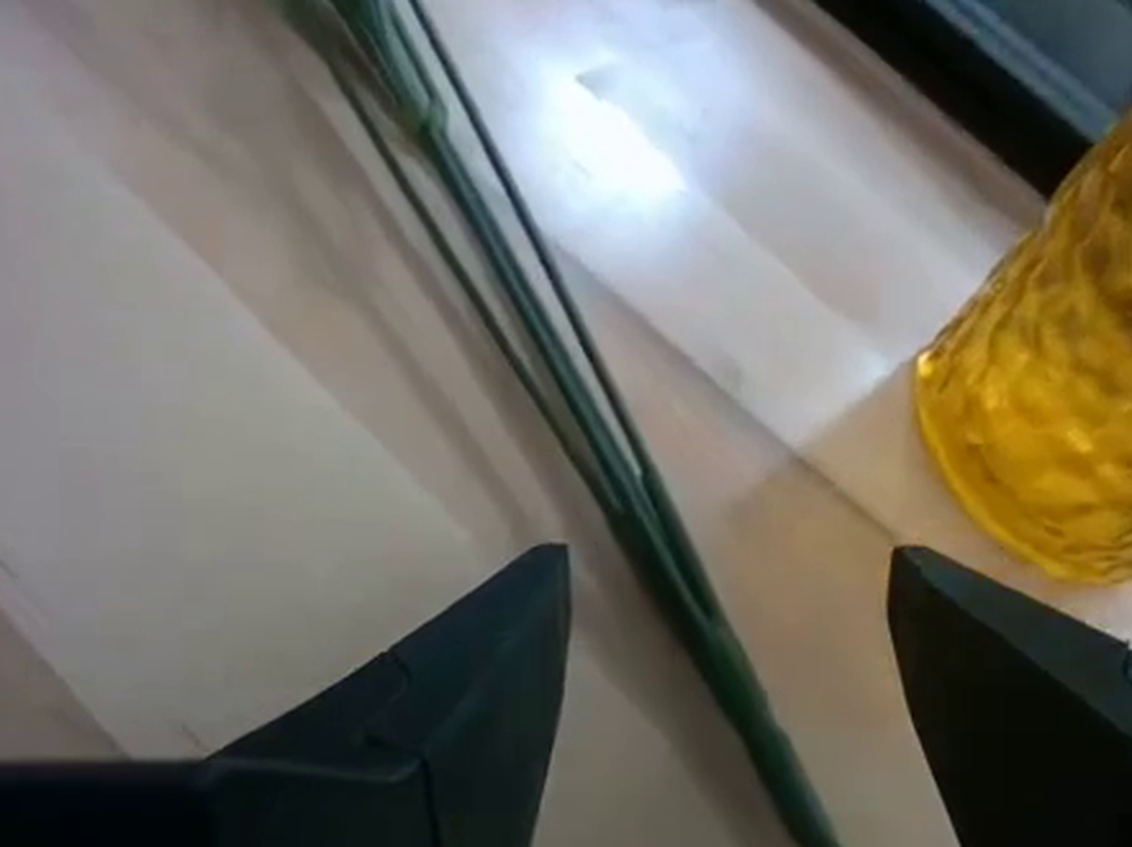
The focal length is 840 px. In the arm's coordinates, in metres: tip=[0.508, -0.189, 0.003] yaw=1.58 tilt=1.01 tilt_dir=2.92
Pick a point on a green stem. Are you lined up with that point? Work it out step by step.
Green stem: at (527, 327)
Where the gripper would land if lowered vertically: (726, 612)
Gap right in the image ≈ -0.033 m
Gap up in the image ≈ 0.042 m
Image right, in the arm's axes = (cos(yaw), sin(yaw)) = (cos(1.58), sin(1.58)) = (-0.009, 1.000)
Image up, in the arm's axes = (-sin(yaw), cos(yaw)) = (-1.000, -0.009)
Move = gap right · image right + gap up · image up = -0.033 · (-0.009, 1.000) + 0.042 · (-1.000, -0.009) = (-0.042, -0.033) m
Target = tip + move = (0.508, -0.189) + (-0.042, -0.033) = (0.466, -0.222) m
Distance to move = √((-0.042)² + (-0.033)²) = 0.053 m
Lined up (within 0.02 m)? 0.053 ≥ 0.02, so no
